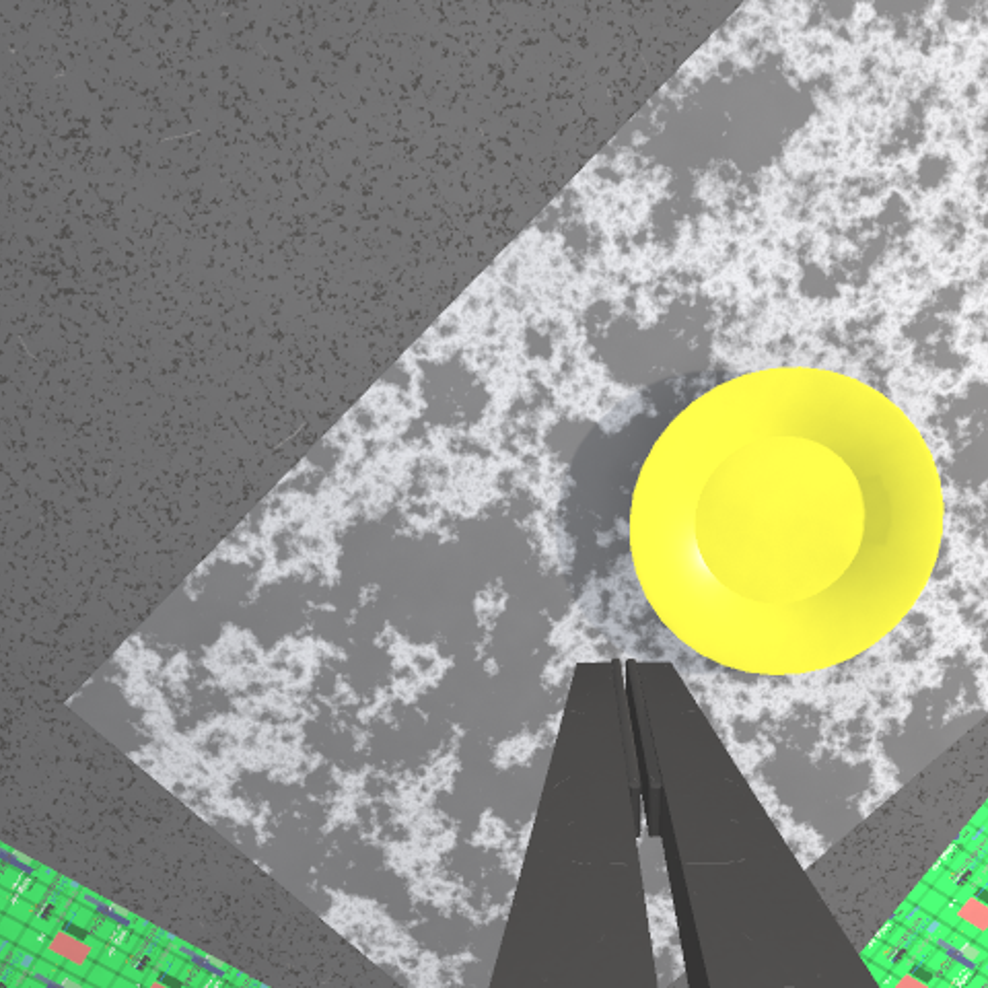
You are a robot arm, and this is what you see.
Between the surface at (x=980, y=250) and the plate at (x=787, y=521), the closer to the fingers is the plate at (x=787, y=521).
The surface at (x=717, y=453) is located 24.7 centimeters from the end effector's fingertips.
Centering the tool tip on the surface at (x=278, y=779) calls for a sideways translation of 16.8 centimeters to the left.
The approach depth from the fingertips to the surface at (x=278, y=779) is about 24.3 centimeters.
